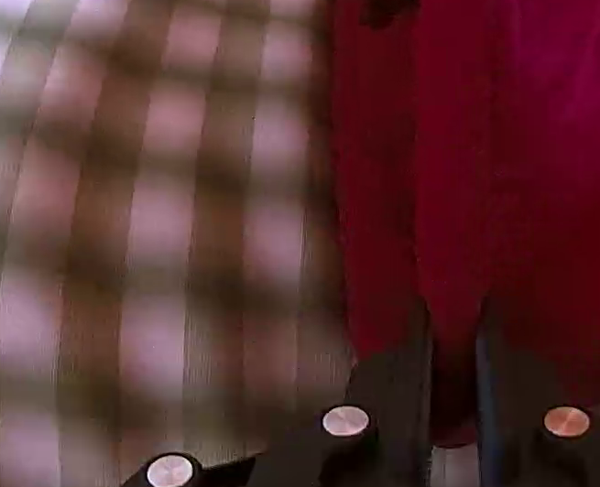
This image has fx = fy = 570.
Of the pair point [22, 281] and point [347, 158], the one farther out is point [347, 158].
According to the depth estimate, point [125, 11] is 6 inches from the camera.
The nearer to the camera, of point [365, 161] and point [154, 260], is point [154, 260].
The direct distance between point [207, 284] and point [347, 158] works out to 2 inches.
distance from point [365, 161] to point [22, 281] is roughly 4 inches
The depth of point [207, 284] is 5 inches.
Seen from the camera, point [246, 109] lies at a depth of 6 inches.
